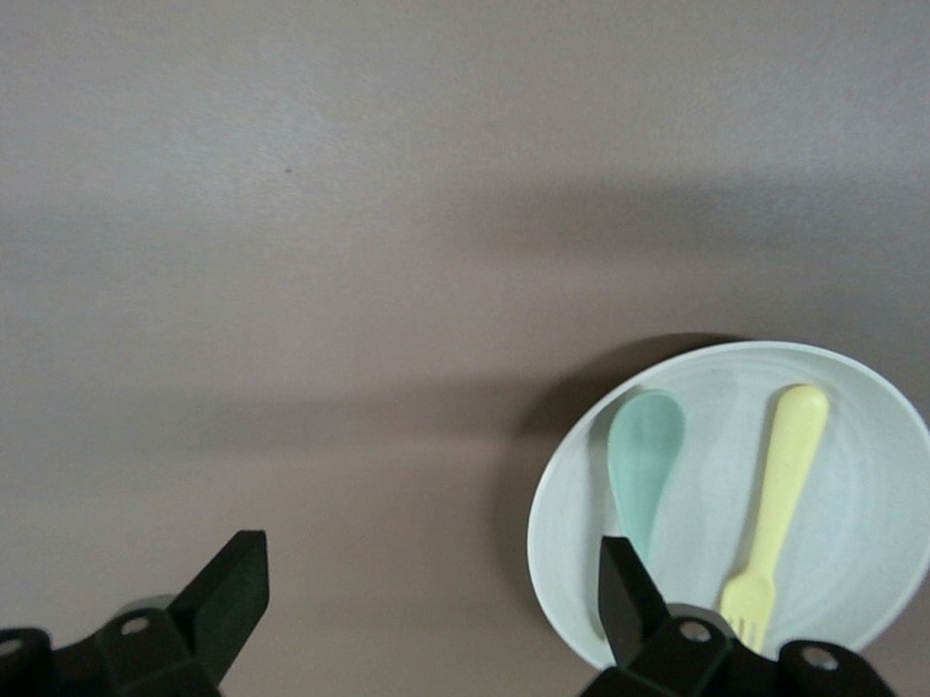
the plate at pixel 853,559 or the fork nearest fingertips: the fork
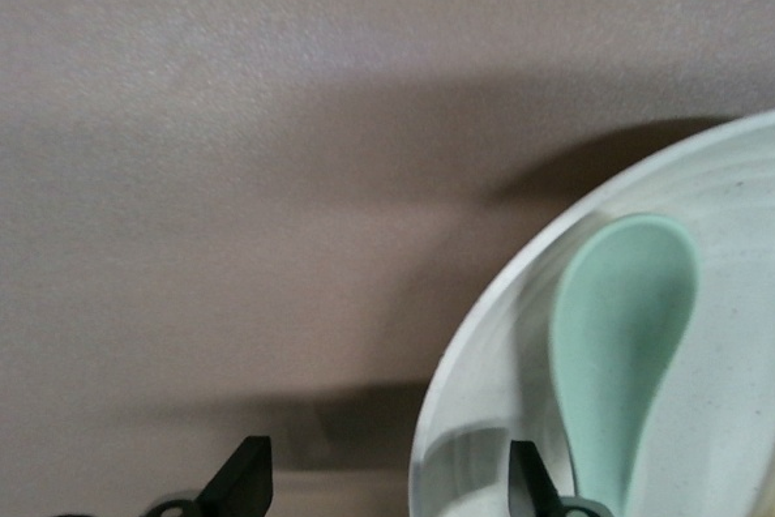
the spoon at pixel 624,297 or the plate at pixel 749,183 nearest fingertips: the spoon
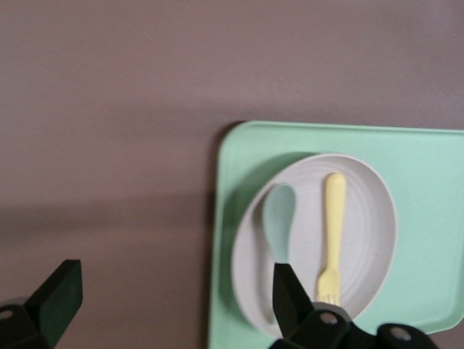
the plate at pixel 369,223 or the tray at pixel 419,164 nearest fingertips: the plate
